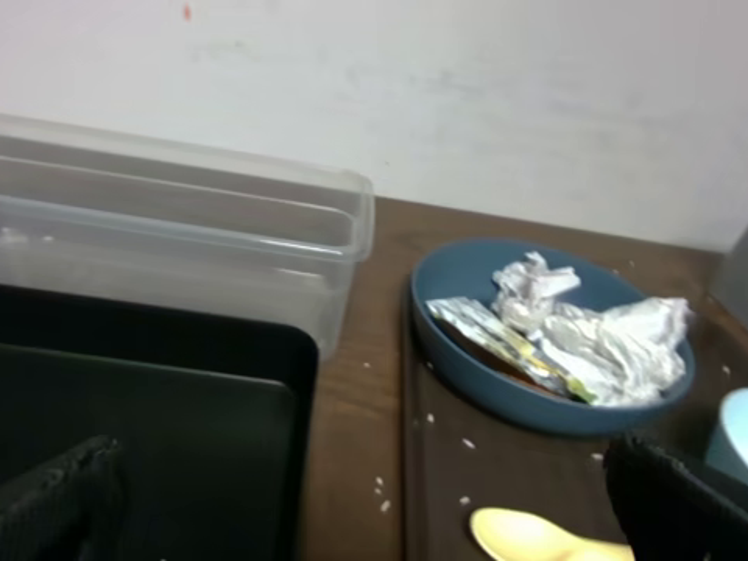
Measured sideways from the fingers, the position of the bowl at pixel (547, 334) is 143 mm to the right.
The fingertips would draw level with the bowl at pixel (547, 334) after a forward move of 264 mm.
